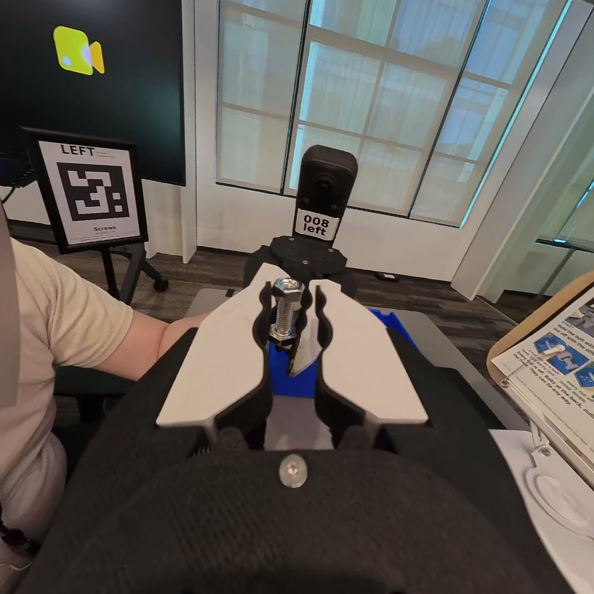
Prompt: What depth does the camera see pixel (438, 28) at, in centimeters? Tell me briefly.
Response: Looking through the camera, pixel (438, 28) is about 224 centimeters away.

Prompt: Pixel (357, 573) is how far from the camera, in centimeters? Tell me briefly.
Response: Pixel (357, 573) sits 4 centimeters from the camera.

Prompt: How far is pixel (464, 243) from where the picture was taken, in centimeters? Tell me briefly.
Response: Relative to the camera, pixel (464, 243) sits at a depth of 315 centimeters.

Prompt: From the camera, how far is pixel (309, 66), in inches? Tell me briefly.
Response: The distance between the lens and pixel (309, 66) is 90 inches.

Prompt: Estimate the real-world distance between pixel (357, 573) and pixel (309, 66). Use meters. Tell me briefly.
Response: Between pixel (357, 573) and pixel (309, 66), the distance is 3.13 meters.

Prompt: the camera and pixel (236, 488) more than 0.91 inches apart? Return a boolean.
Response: True

